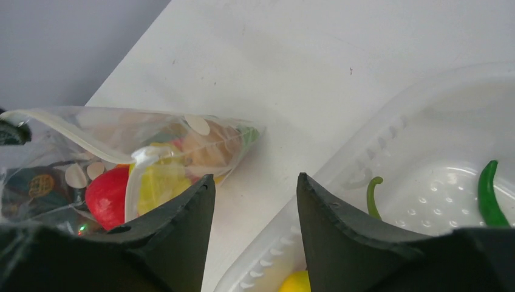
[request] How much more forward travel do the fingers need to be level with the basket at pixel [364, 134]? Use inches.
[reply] Roughly 2.1 inches.
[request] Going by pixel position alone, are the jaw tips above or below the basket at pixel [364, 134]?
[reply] Below.
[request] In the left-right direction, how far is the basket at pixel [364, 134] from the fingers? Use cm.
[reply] 8.2 centimetres to the right.
